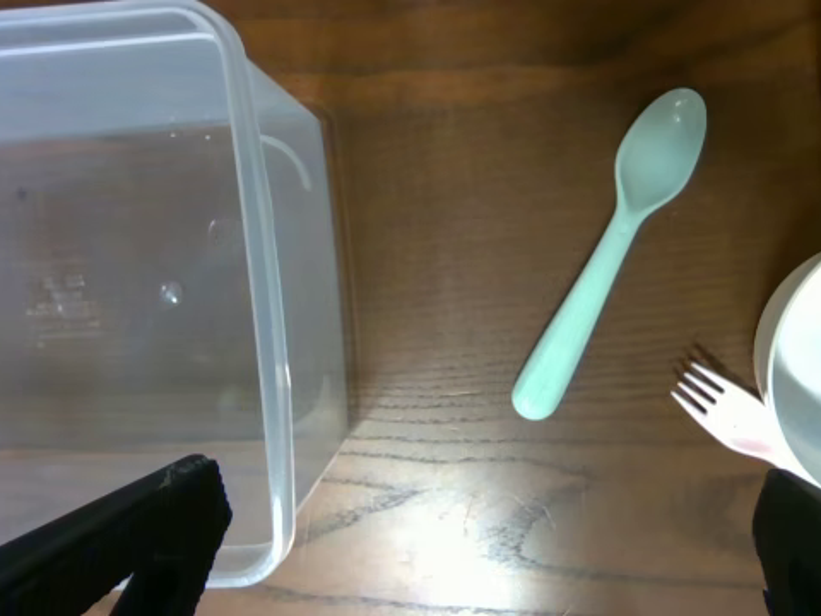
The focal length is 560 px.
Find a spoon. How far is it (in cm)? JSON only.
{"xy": [664, 139], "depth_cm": 23.9}
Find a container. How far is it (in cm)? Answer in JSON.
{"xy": [142, 327], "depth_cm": 28.0}
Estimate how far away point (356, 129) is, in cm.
26.0
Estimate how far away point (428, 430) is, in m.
0.273
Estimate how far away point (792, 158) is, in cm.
24.4
